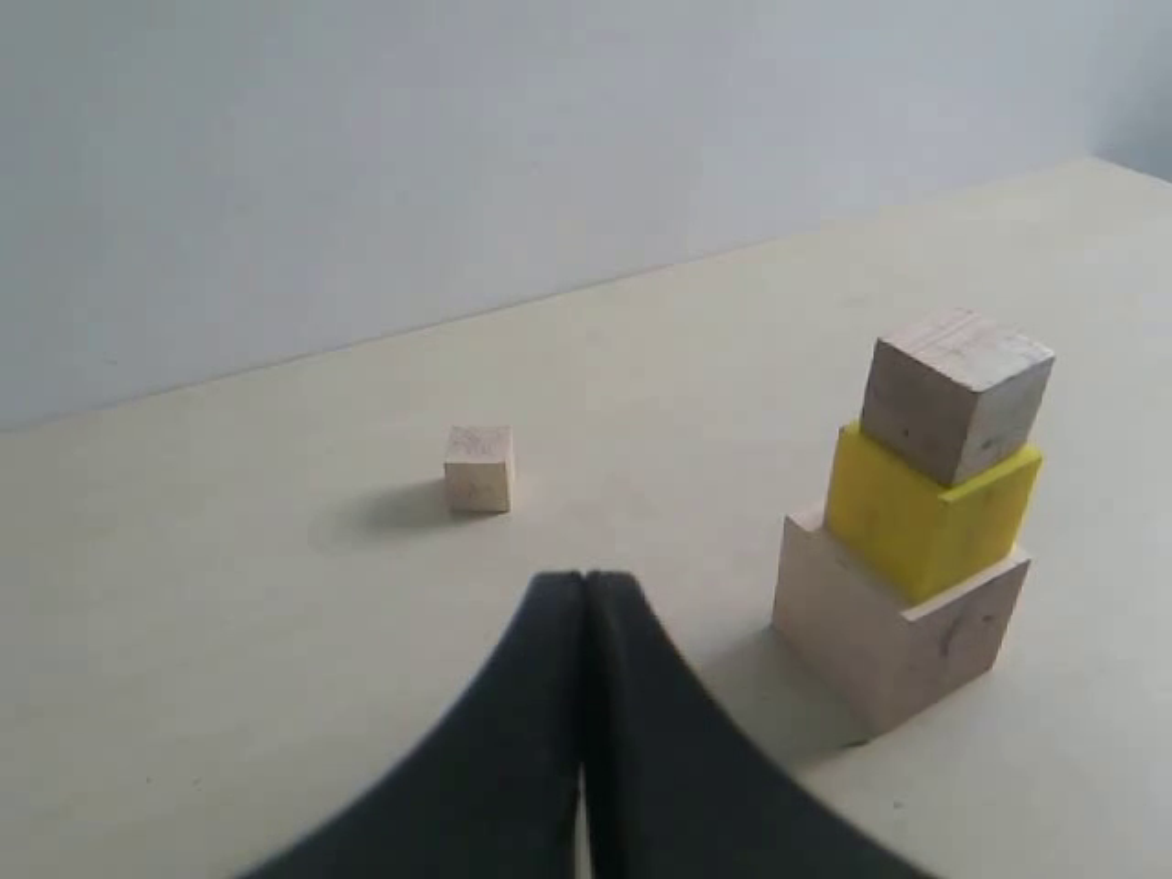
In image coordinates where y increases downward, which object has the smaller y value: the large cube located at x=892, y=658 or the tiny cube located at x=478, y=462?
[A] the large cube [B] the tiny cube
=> [B] the tiny cube
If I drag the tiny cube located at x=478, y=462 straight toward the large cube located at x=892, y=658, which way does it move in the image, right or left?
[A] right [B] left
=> [A] right
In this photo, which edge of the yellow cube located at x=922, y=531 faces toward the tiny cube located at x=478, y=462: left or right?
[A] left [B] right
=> [A] left
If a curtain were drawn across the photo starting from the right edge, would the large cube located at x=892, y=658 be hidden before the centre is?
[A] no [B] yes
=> [B] yes
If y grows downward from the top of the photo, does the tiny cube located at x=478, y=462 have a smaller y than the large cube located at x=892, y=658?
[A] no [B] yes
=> [B] yes
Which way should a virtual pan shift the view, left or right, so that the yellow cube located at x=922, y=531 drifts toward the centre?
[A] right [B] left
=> [A] right
